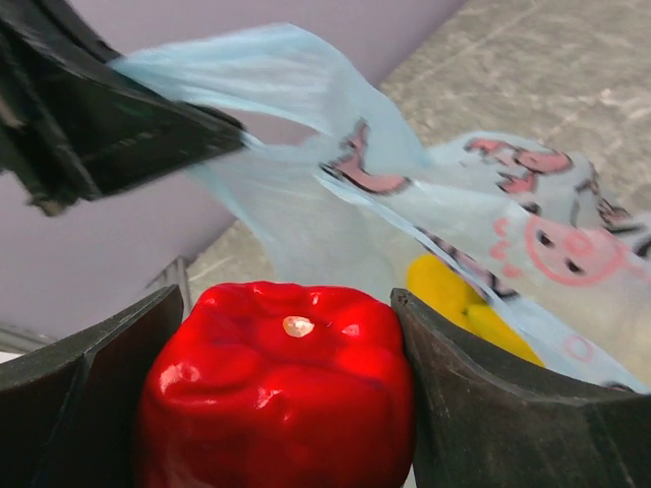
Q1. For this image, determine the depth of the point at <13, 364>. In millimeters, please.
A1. 79 millimeters

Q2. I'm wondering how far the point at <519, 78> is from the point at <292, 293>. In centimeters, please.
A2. 46.5 centimeters

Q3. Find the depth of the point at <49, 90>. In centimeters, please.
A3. 19.1 centimeters

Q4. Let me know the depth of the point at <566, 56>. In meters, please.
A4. 0.467 meters

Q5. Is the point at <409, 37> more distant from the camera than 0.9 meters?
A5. No

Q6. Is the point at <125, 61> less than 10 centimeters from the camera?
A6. No

